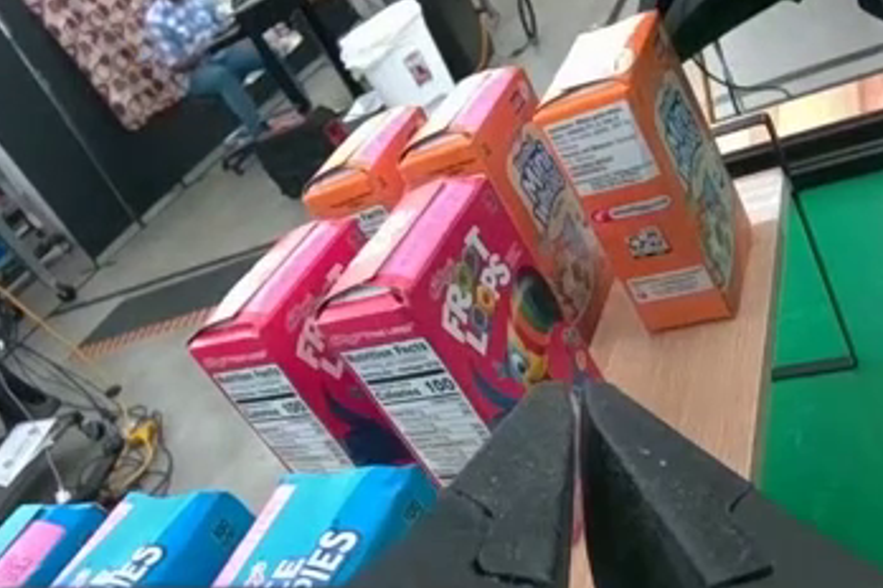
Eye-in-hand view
Is the horizontal gap from the blue carton @ (163, 546) to the right edge bigger than half the image width? yes
Measuring x from the photo's centre, increasing to the left, is the orange box @ (625, 127)'s horizontal error positive or negative? negative
